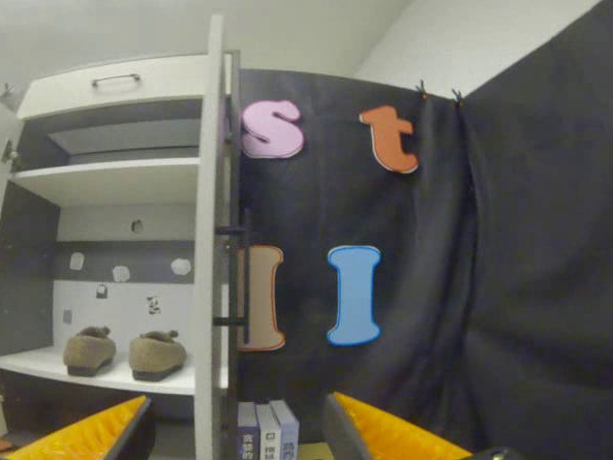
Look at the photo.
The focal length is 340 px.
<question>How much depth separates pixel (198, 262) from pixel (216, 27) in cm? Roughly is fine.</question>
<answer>9 cm</answer>
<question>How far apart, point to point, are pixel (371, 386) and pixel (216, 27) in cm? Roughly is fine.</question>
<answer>103 cm</answer>
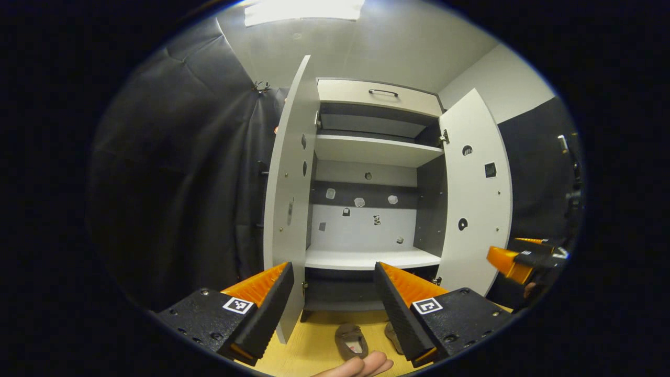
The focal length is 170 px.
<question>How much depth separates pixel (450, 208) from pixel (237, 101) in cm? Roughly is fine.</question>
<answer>18 cm</answer>
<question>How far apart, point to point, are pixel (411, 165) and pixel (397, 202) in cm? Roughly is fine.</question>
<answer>21 cm</answer>
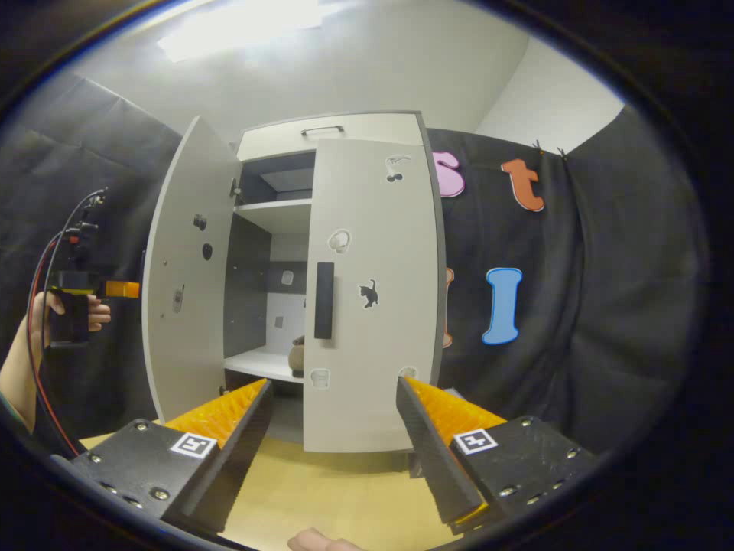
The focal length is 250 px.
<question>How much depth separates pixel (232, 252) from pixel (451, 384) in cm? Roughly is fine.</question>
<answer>23 cm</answer>
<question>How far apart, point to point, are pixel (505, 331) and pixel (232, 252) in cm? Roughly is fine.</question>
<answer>95 cm</answer>
